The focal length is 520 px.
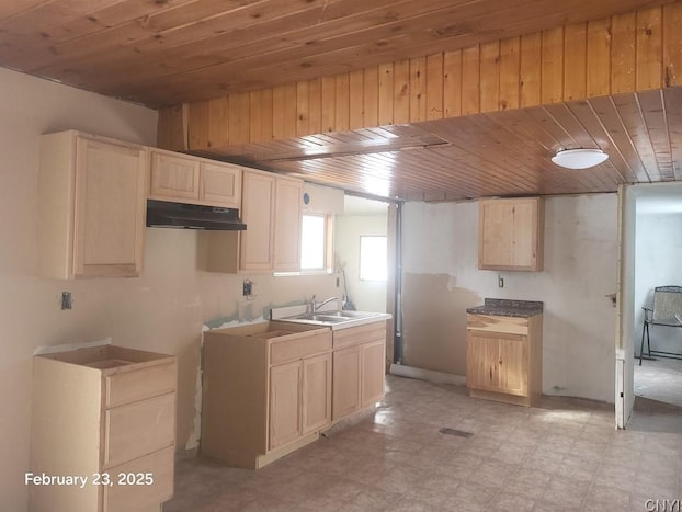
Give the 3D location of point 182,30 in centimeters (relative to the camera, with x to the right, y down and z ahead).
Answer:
(-65, -92, 212)

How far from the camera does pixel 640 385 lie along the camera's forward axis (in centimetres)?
577

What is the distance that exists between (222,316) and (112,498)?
1.57 m

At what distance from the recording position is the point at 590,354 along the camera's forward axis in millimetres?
5206

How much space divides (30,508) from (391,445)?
2.35 meters

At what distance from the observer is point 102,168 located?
2.70 meters

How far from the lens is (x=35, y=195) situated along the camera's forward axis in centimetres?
272

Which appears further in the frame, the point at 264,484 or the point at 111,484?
the point at 264,484

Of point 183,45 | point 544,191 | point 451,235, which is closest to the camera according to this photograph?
point 183,45

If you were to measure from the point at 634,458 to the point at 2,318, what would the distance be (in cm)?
410

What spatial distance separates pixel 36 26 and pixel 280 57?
101 cm

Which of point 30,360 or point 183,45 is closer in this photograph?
point 183,45

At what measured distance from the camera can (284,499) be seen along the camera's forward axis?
9.94 feet

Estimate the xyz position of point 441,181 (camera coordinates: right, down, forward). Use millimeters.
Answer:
(879, -653, 4524)

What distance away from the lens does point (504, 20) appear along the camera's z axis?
1.98 meters

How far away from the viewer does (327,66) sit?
98.5 inches

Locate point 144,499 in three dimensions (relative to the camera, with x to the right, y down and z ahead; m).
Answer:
(-1.01, 1.25, 2.65)

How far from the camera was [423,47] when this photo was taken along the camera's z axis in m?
2.26

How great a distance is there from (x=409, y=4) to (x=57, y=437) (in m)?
2.58

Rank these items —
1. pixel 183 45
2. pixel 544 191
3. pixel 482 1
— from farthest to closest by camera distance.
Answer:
1. pixel 544 191
2. pixel 183 45
3. pixel 482 1

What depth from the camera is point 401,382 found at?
5951 mm

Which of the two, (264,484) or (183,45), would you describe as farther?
(264,484)

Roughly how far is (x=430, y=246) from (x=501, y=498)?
11.7ft
